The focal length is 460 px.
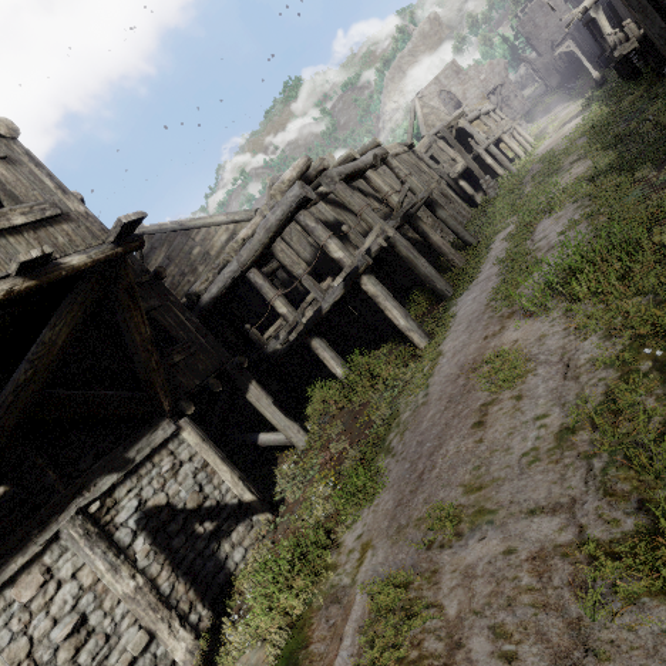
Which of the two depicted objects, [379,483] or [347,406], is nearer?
[379,483]

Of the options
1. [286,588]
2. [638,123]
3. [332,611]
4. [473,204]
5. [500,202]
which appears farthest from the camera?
[473,204]

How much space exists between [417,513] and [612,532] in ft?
7.73

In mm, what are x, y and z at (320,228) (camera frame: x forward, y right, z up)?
(10740, -283, 2552)

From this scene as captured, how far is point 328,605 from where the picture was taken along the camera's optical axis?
5.53 m

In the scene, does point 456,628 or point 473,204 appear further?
point 473,204

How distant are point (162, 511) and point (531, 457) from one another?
6.15m

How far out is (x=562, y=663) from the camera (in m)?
3.10

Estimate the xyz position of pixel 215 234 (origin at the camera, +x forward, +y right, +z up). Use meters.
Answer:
(15.03, -3.91, 3.37)

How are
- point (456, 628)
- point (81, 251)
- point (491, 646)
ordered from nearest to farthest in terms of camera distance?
point (491, 646) → point (456, 628) → point (81, 251)

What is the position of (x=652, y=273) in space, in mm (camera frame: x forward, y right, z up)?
(5636, 4038, 766)

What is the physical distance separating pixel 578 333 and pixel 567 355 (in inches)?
15.8

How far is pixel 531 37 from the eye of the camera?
64.7 metres

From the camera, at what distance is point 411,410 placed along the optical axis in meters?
7.94

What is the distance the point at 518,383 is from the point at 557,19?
74190mm

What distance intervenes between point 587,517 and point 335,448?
6.40 m

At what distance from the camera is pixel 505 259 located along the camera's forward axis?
33.7ft

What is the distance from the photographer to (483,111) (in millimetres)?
33436

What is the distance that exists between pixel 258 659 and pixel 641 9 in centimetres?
1382

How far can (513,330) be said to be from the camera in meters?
7.27

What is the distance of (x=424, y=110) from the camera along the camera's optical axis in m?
33.1

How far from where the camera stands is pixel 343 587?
5520 mm
